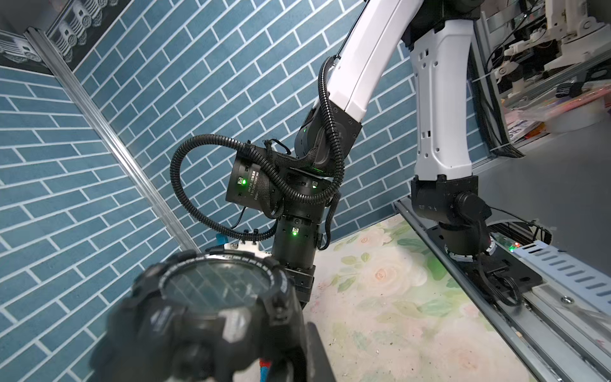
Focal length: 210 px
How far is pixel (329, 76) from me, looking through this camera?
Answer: 26 cm.
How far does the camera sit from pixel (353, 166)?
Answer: 64 cm.
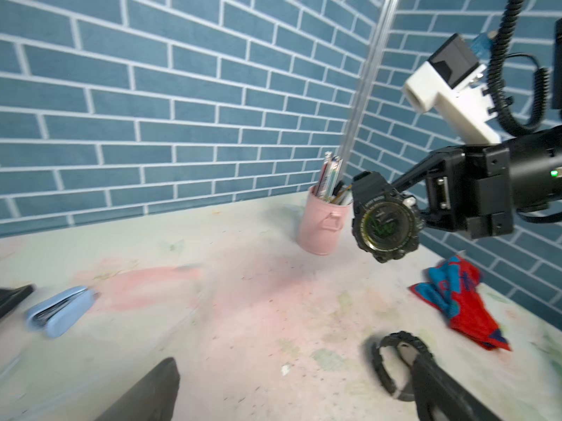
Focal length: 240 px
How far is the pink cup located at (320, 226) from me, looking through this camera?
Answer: 47 cm.
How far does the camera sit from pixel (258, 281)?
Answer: 40 cm.
